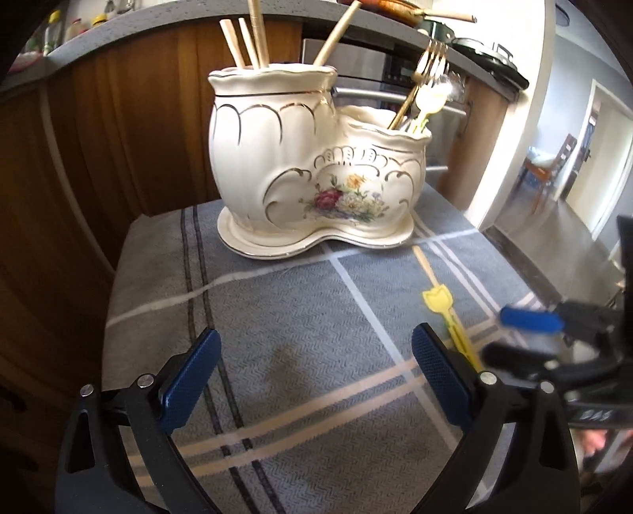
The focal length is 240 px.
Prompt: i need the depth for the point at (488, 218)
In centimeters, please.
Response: about 110.5 cm

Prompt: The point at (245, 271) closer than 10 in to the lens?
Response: yes

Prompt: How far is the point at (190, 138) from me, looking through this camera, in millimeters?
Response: about 347 mm

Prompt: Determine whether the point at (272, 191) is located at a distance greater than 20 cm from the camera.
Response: no

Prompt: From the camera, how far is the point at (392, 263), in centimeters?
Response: about 22.1 cm

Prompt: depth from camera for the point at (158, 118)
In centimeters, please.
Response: about 28.8 cm

